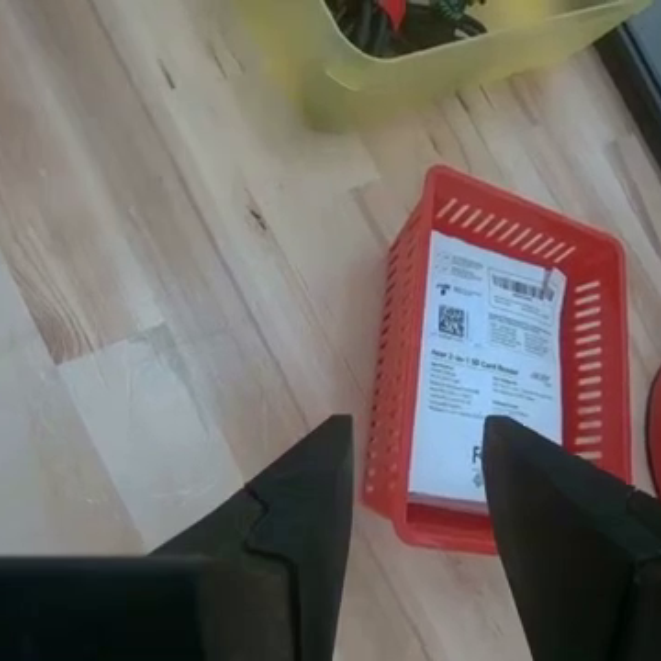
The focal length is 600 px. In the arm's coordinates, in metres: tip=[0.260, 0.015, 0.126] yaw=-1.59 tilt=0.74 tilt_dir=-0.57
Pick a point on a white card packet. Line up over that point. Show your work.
White card packet: pixel (489, 368)
Going straight down, the gripper lands at: (230, 462)
Gap right in the picture ≈ 0.103 m
Gap up in the picture ≈ 0.042 m
Picture right, in the arm's axes = (cos(yaw), sin(yaw)) = (cos(-1.59), sin(-1.59)) = (-0.019, -1.000)
Picture up, in the arm's axes = (-sin(yaw), cos(yaw)) = (1.000, -0.019)
Move = gap right × picture right + gap up × picture up = 0.103 × (-0.019, -1.000) + 0.042 × (1.000, -0.019) = (0.040, -0.104) m
Target = tip + move = (0.260, 0.015) + (0.040, -0.104) = (0.300, -0.089) m
Distance to move = √(0.040² + (-0.104)²) = 0.111 m
Lined up to begin with (within 0.02 m)? 0.111 ≥ 0.02, so no
